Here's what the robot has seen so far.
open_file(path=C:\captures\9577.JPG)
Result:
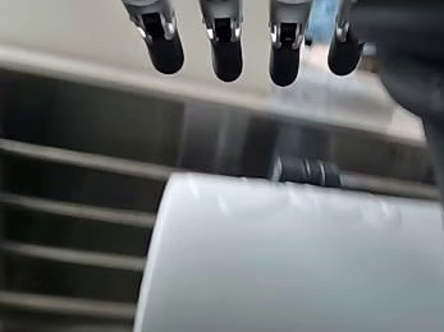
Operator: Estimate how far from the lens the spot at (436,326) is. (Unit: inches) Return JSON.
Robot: {"answer_in": 4.7}
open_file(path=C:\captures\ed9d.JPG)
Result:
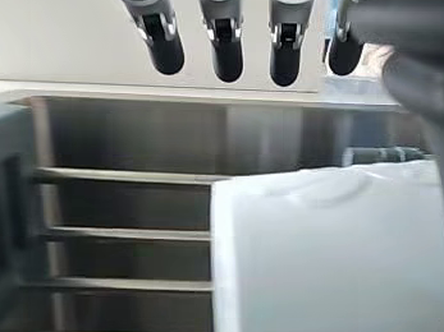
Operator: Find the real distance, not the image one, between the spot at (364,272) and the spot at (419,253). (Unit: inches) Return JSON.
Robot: {"answer_in": 0.6}
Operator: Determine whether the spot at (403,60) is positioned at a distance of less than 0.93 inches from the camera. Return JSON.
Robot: {"answer": false}
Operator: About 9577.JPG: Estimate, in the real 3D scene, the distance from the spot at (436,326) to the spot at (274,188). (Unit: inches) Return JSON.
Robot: {"answer_in": 2.8}
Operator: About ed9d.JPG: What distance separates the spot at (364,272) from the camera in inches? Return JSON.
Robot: {"answer_in": 3.3}
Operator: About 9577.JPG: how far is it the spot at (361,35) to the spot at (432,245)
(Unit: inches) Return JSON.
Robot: {"answer_in": 3.9}
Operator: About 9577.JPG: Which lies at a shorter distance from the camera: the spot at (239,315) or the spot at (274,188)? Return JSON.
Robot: {"answer": "spot at (239,315)"}
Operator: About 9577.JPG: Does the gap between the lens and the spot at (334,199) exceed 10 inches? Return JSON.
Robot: {"answer": false}
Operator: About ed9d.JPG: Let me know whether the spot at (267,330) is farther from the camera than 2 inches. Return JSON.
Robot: {"answer": true}
